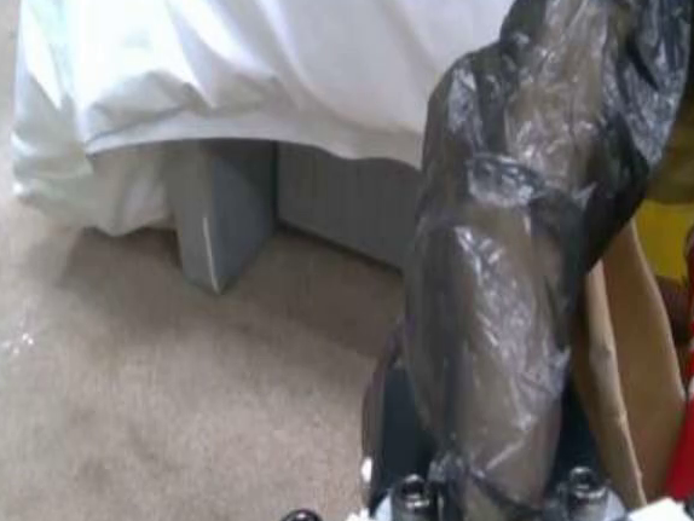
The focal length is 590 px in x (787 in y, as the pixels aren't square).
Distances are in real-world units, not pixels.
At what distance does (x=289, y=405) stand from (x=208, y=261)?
168 millimetres

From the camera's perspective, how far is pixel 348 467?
0.538 meters

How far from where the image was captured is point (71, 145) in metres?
0.565

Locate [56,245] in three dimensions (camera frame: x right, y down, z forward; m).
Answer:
(-0.322, -0.011, 0.701)

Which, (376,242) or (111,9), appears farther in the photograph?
(376,242)

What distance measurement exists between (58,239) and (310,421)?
1.141 feet

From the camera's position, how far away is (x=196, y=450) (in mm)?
533

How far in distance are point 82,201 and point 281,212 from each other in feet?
0.708

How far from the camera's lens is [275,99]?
51.7 centimetres

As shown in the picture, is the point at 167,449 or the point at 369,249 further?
the point at 369,249

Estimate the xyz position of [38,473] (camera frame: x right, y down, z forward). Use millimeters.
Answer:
(-258, 135, 515)

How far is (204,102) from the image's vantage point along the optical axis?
52.3 centimetres

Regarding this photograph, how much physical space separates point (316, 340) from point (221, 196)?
0.501 feet

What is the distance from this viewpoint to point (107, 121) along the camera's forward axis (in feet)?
1.743

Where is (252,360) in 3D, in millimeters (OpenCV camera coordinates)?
(-94, 76, 606)

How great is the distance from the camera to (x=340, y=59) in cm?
46.0

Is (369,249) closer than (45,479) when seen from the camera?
No

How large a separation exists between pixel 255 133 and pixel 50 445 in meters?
0.271

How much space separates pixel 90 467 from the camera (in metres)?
0.519

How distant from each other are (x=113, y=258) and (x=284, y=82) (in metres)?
0.311

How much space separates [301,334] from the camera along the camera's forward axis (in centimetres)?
64.3
